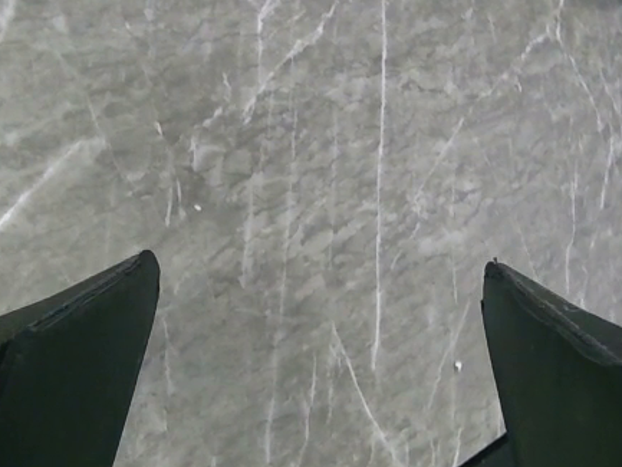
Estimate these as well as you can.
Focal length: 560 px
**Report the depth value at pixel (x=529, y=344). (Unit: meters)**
about 0.111 m

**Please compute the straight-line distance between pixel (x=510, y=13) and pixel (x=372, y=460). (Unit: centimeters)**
about 41.5 cm

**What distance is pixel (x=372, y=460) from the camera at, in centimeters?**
about 41.3 cm

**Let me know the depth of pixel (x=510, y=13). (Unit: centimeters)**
about 51.7 cm

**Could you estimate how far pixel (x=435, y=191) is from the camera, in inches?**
about 18.0 in

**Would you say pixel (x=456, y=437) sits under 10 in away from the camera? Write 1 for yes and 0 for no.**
0

